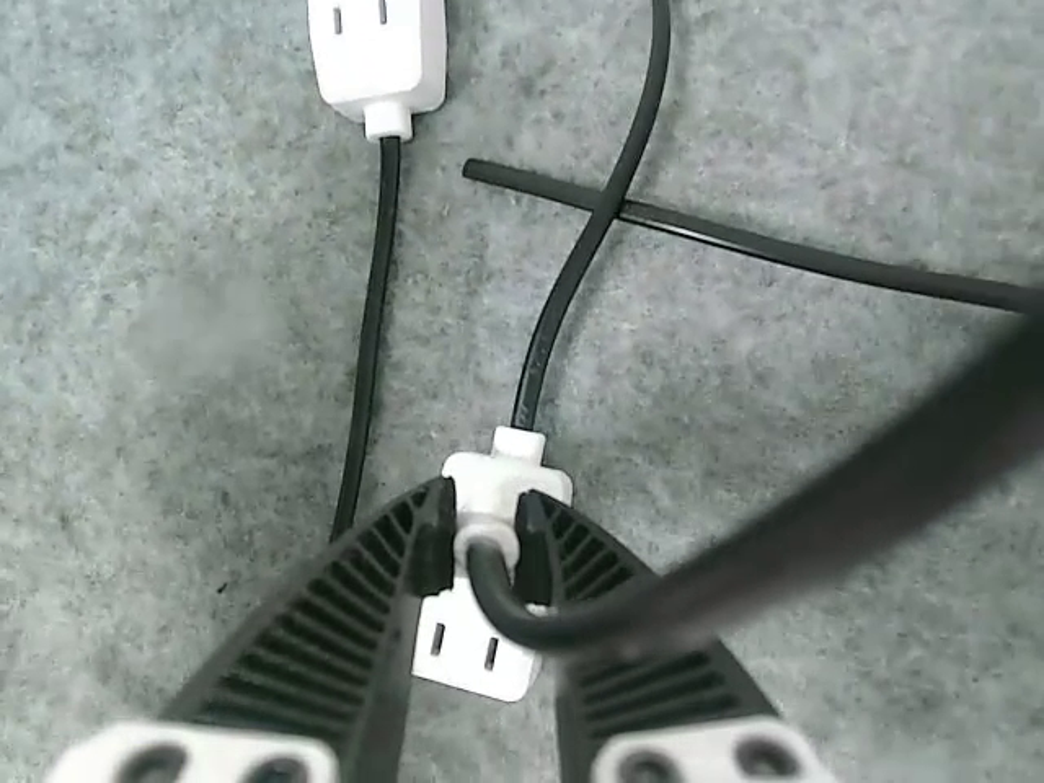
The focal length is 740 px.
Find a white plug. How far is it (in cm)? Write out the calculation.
Pixel: (379, 49)
Opposite edges: (317, 70), (446, 70)
Span in the image = 446 - 317 = 129 px
True span: about 3.0 cm
Distance = focal length * true span / span in the image = 740 * 3.0 / 129 = 17.2 cm
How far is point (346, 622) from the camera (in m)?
0.096
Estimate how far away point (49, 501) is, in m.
0.222
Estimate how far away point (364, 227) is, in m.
0.194
